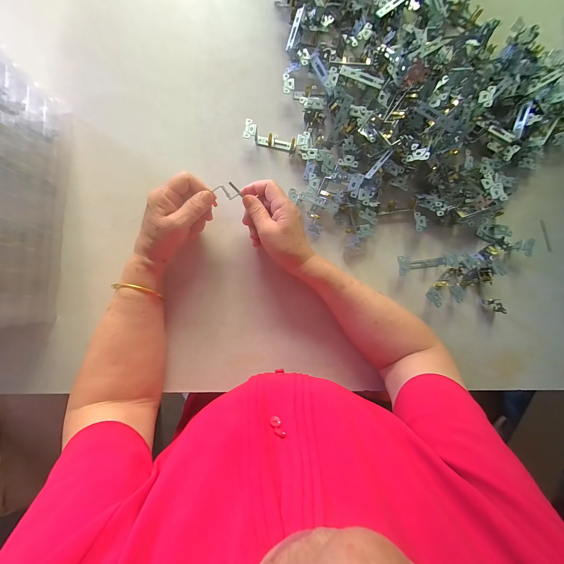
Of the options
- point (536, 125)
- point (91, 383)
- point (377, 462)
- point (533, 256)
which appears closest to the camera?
point (377, 462)

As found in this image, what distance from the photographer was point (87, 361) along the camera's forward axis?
0.994ft

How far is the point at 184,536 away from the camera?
0.173 meters

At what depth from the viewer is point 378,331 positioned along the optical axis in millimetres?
338

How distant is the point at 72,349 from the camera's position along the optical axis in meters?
0.374

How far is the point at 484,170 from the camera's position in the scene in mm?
408

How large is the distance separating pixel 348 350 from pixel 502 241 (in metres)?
0.344

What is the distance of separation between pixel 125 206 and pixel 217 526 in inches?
16.36

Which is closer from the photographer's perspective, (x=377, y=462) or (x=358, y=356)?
(x=377, y=462)

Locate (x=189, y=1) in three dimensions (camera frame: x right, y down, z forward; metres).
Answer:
(-0.161, -0.490, 0.415)

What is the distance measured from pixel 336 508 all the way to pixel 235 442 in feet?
0.331

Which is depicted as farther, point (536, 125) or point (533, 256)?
point (533, 256)

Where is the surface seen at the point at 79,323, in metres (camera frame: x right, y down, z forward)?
(-0.320, 0.066, 0.375)

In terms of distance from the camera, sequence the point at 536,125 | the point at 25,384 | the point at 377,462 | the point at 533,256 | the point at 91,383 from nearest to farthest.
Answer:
the point at 377,462
the point at 91,383
the point at 25,384
the point at 536,125
the point at 533,256

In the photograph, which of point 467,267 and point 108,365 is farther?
point 467,267

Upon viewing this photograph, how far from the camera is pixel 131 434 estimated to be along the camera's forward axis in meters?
0.271

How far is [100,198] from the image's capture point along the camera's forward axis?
0.376 metres

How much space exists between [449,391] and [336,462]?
16.5cm

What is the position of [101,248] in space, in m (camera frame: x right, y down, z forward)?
(-0.288, -0.054, 0.378)

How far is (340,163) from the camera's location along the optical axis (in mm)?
396

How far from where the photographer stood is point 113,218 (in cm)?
37.8

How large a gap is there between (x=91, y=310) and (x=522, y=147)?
2.555 feet

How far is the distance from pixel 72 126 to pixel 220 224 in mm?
281
